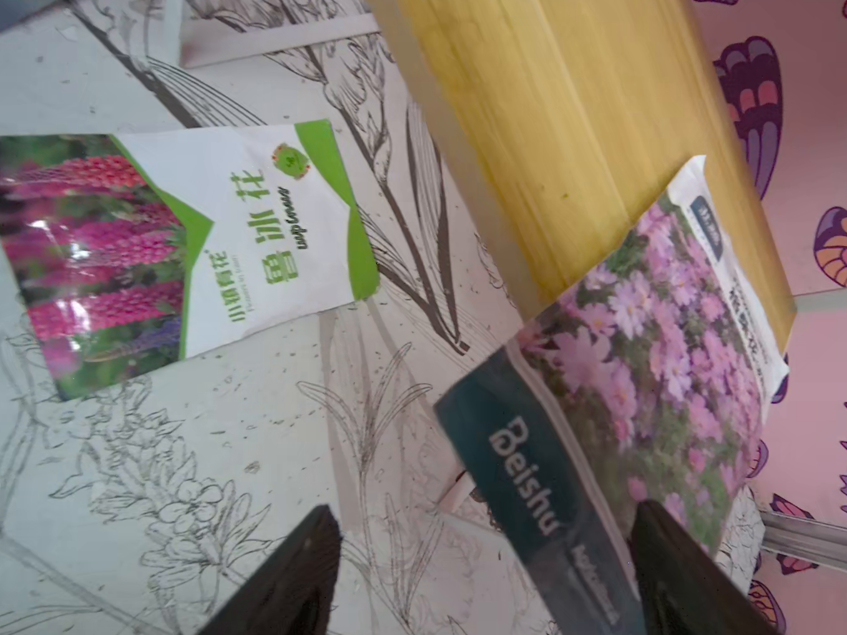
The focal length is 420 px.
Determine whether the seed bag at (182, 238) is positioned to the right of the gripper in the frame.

no

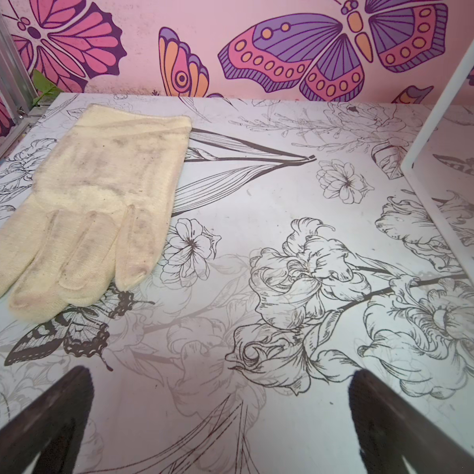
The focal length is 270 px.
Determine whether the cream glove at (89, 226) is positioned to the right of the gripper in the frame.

no

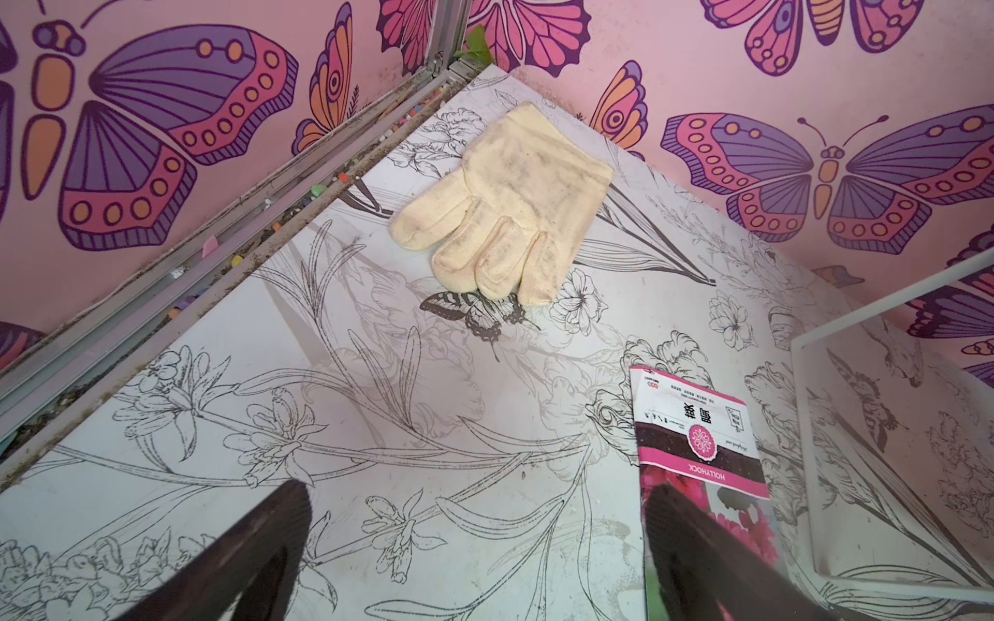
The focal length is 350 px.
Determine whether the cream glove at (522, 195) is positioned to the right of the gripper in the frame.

yes

